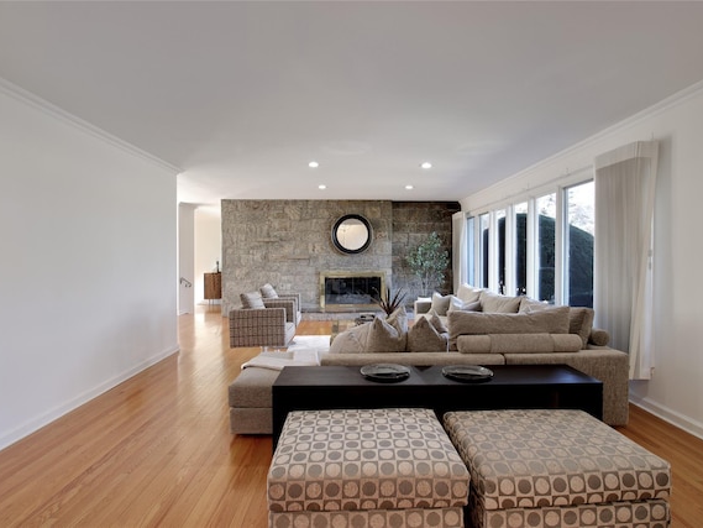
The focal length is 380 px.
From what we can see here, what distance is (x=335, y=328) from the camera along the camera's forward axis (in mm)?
5943

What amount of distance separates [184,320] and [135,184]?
4358mm

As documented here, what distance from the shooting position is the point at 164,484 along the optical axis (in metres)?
2.24

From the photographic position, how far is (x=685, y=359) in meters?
2.87

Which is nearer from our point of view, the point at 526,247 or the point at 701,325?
the point at 701,325

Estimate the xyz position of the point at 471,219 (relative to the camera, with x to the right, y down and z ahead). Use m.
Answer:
(2.52, -0.93, 7.92)

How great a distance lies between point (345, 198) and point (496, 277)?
3.39 metres

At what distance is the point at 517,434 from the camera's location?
1845 mm

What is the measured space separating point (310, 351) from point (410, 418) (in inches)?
74.4

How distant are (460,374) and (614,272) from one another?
213cm

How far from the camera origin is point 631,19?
76.0 inches

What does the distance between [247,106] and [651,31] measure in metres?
2.69

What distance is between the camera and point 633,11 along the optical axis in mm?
1873

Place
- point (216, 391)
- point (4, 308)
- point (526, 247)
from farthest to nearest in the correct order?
1. point (526, 247)
2. point (216, 391)
3. point (4, 308)

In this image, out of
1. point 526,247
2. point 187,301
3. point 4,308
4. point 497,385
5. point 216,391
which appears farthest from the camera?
point 187,301

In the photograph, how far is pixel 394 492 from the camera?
157 centimetres

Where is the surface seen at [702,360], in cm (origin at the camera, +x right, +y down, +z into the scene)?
(257, 71, 273)

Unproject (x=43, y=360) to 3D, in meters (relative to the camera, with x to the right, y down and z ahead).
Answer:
(-2.44, 0.76, 3.06)

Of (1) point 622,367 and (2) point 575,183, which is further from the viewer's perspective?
(2) point 575,183

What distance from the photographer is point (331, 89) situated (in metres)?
2.76

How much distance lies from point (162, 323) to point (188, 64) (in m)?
3.56

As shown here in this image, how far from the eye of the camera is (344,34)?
6.86 ft
